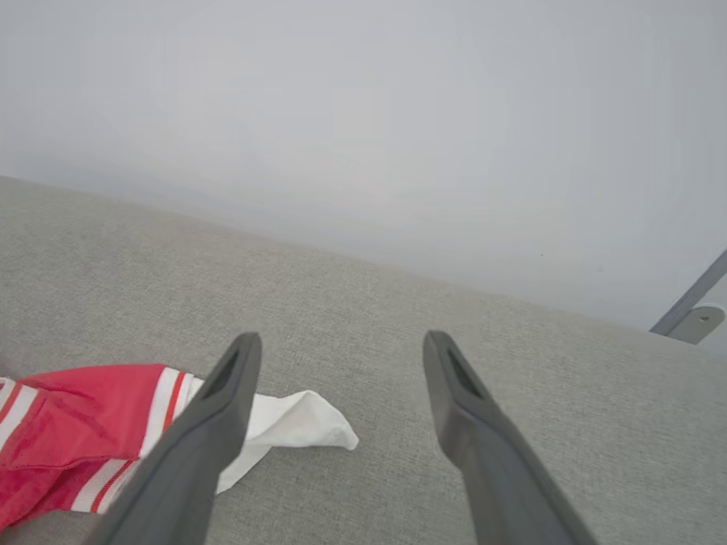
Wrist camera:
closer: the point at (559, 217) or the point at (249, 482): the point at (249, 482)
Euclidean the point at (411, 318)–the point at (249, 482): 18 cm
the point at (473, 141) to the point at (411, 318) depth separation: 11 cm
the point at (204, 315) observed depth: 30 cm
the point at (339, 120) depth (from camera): 46 cm
